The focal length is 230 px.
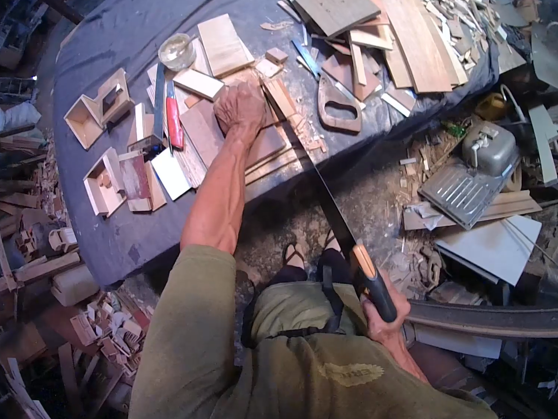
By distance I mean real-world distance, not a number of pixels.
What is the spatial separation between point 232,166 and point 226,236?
111 millimetres

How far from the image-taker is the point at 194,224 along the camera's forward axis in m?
0.253

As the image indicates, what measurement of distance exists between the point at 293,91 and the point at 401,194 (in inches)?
42.81

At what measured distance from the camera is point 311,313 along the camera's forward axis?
42.1cm

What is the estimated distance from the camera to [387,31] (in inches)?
16.08

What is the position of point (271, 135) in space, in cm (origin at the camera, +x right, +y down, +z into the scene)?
(-1.6, -14.8, 44.2)

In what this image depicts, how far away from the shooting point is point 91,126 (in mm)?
474

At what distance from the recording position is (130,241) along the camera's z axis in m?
0.510

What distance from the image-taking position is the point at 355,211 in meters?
1.268

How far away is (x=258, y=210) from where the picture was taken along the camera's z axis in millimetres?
1245

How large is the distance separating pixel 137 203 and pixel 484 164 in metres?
1.645

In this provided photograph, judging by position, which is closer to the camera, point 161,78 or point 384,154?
point 161,78

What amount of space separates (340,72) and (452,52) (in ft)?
1.442

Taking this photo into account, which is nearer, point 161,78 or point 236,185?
point 236,185

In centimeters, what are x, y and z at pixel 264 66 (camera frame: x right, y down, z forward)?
(-3.9, -34.6, 47.5)

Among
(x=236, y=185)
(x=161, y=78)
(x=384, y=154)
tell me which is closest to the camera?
(x=236, y=185)

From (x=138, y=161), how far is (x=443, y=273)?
174.4cm

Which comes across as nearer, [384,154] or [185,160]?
[185,160]

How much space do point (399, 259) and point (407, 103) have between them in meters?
1.086

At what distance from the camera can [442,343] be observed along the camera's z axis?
104.5 centimetres

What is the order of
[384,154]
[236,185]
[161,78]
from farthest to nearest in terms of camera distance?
[384,154], [161,78], [236,185]

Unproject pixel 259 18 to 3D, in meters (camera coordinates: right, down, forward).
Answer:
(-0.064, -0.545, 0.481)

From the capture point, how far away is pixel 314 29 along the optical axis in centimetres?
47.6
